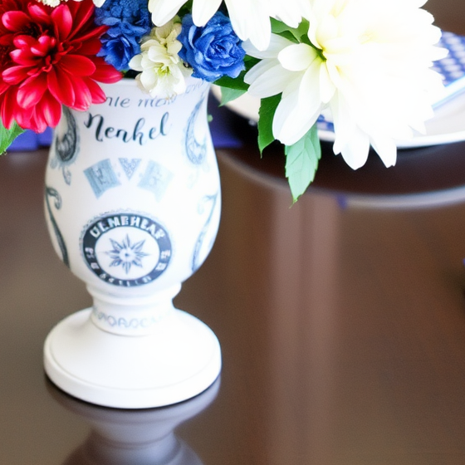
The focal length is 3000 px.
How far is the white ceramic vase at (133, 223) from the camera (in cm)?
194.3
